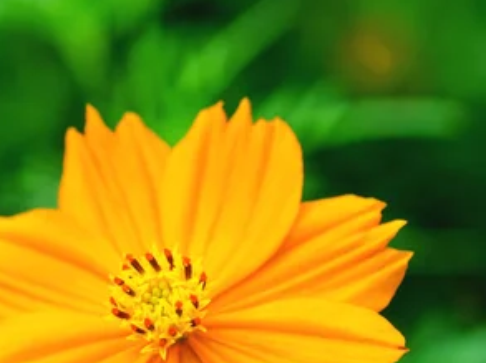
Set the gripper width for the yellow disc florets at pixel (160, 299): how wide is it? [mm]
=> 13 millimetres
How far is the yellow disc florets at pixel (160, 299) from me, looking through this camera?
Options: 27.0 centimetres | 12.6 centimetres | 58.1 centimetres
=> 27.0 centimetres
